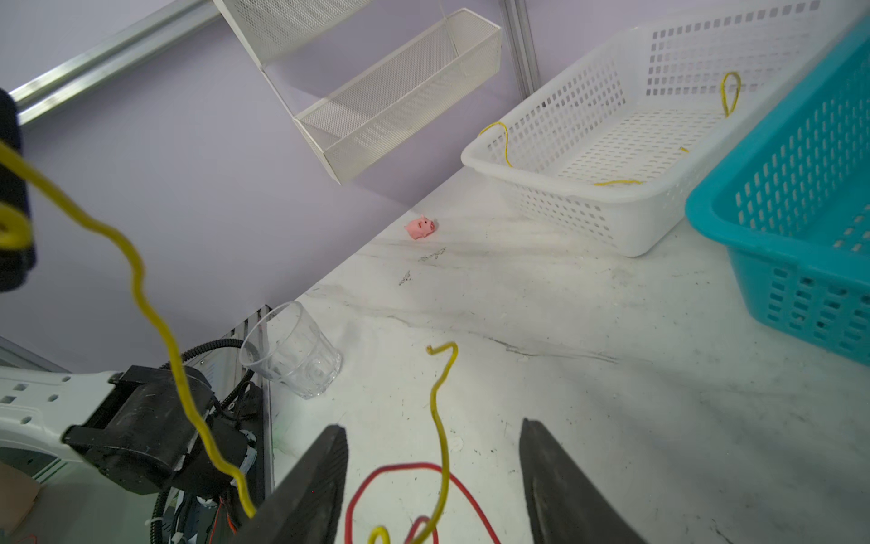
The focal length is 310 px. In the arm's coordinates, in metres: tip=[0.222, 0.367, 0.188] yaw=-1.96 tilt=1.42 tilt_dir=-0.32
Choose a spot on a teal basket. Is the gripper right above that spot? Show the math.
Teal basket: at (780, 202)
Going straight down, the gripper lands: below the image
Gap right in the image ~ 0.234 m
Gap up in the image ~ 0.155 m
Image right, in the arm's axes = (cos(yaw), sin(yaw)) = (cos(-1.96), sin(-1.96)) = (-0.379, -0.925)
Image up, in the arm's axes = (-sin(yaw), cos(yaw)) = (0.925, -0.379)
Move = gap right * image right + gap up * image up = 0.234 * (-0.379, -0.925) + 0.155 * (0.925, -0.379) = (0.055, -0.275) m
Target = tip + move = (0.222, 0.367) + (0.055, -0.275) = (0.277, 0.092) m
Distance to move = sqrt(0.055**2 + (-0.275)**2) = 0.280 m
Lined up (within 0.02 m)? 0.280 >= 0.02, so no
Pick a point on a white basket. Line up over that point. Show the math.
White basket: at (351, 138)
Going straight down, the gripper lands: below the image
Gap right in the image ~ -0.101 m
Gap up in the image ~ 0.384 m
Image right, in the arm's axes = (cos(yaw), sin(yaw)) = (cos(-1.96), sin(-1.96)) = (-0.379, -0.925)
Image up, in the arm's axes = (-sin(yaw), cos(yaw)) = (0.925, -0.379)
Move = gap right * image right + gap up * image up = -0.101 * (-0.379, -0.925) + 0.384 * (0.925, -0.379) = (0.393, -0.052) m
Target = tip + move = (0.222, 0.367) + (0.393, -0.052) = (0.615, 0.315) m
Distance to move = sqrt(0.393**2 + (-0.052)**2) = 0.396 m
Lined up already (within 0.02 m)? 0.396 >= 0.02, so no
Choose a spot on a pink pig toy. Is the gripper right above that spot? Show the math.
Pink pig toy: at (421, 227)
Going straight down, the gripper lands: below the image
Gap right in the image ~ -0.076 m
Gap up in the image ~ 0.398 m
Image right, in the arm's axes = (cos(yaw), sin(yaw)) = (cos(-1.96), sin(-1.96)) = (-0.379, -0.925)
Image up, in the arm's axes = (-sin(yaw), cos(yaw)) = (0.925, -0.379)
Move = gap right * image right + gap up * image up = -0.076 * (-0.379, -0.925) + 0.398 * (0.925, -0.379) = (0.397, -0.081) m
Target = tip + move = (0.222, 0.367) + (0.397, -0.081) = (0.619, 0.286) m
Distance to move = sqrt(0.397**2 + (-0.081)**2) = 0.405 m
Lined up (within 0.02 m)? 0.405 >= 0.02, so no
